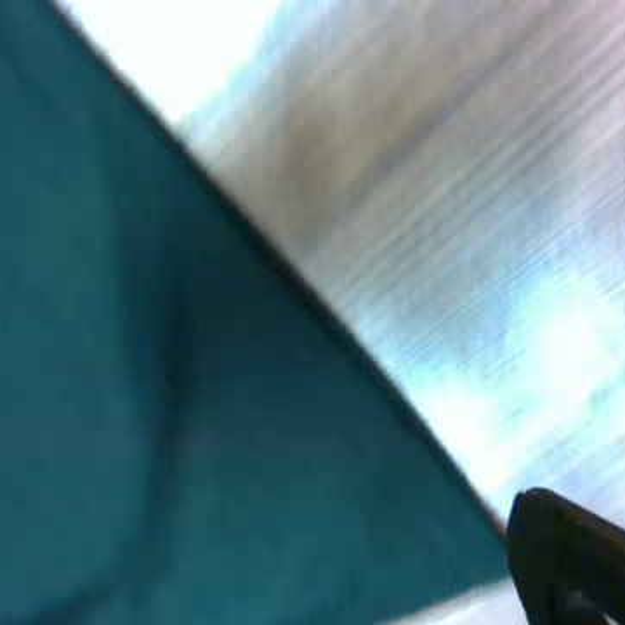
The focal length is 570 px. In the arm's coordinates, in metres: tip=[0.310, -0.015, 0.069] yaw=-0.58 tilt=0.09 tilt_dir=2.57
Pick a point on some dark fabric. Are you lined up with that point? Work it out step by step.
Dark fabric: at (2, 318)
Where the gripper would land: (269, 320)
Error right in the image ≈ -0.083 m
Error up in the image ≈ -0.004 m
Image right, in the arm's axes = (cos(yaw), sin(yaw)) = (cos(-0.58), sin(-0.58)) = (0.836, -0.548)
Image up, in the arm's axes = (-sin(yaw), cos(yaw)) = (0.548, 0.836)
Move = error right · image right + error up · image up = -0.083 · (0.836, -0.548) + (-0.004) · (0.548, 0.836) = (-0.072, 0.042) m
Goal = tip + move = (0.310, -0.015) + (-0.072, 0.042) = (0.238, 0.027) m
Distance to move = √((-0.072)² + 0.042²) = 0.083 m
Lined up (within 0.02 m)? 0.083 ≥ 0.02, so no
